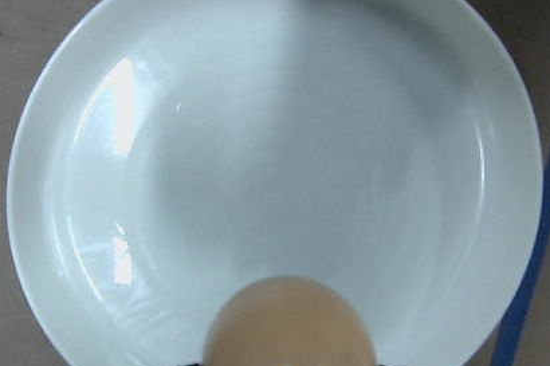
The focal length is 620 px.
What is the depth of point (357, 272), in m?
0.237
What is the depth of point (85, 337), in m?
0.232
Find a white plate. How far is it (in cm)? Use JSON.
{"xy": [285, 102], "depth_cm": 21.6}
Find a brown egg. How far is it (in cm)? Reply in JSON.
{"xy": [287, 353], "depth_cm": 13.6}
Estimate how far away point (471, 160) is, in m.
0.223
